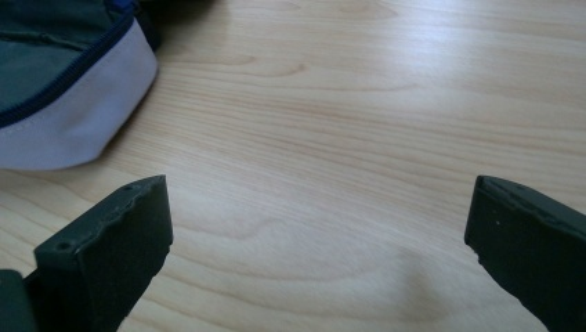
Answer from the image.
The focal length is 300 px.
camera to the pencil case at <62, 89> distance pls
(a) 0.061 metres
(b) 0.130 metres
b
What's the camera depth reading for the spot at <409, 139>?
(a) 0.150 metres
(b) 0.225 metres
a
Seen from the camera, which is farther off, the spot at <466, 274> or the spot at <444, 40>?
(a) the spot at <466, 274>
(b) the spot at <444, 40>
b
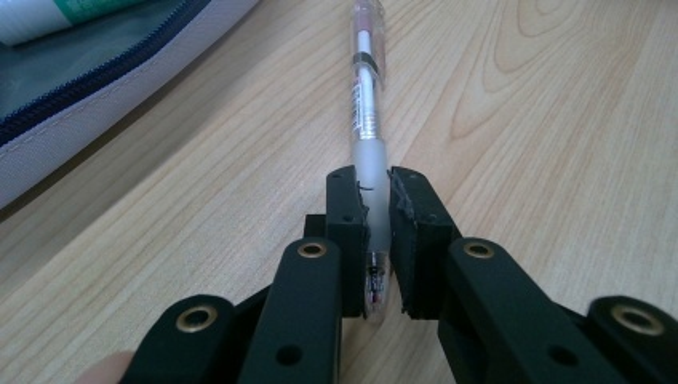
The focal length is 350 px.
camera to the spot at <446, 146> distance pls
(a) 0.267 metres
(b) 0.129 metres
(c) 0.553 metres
b
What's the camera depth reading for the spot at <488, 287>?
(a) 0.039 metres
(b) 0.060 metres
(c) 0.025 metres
b
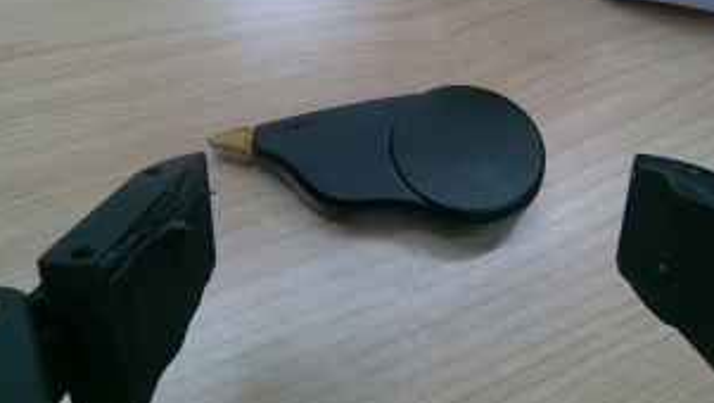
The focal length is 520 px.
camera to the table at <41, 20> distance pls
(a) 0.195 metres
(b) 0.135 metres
a
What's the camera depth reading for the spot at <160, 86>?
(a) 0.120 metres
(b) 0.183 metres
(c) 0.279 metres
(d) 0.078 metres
b
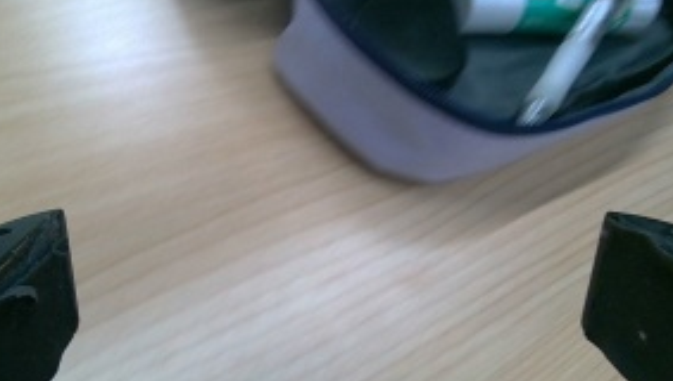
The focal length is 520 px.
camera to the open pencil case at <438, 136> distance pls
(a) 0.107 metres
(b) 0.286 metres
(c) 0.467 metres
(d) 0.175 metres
d
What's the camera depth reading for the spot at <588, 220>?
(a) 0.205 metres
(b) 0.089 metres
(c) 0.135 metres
a
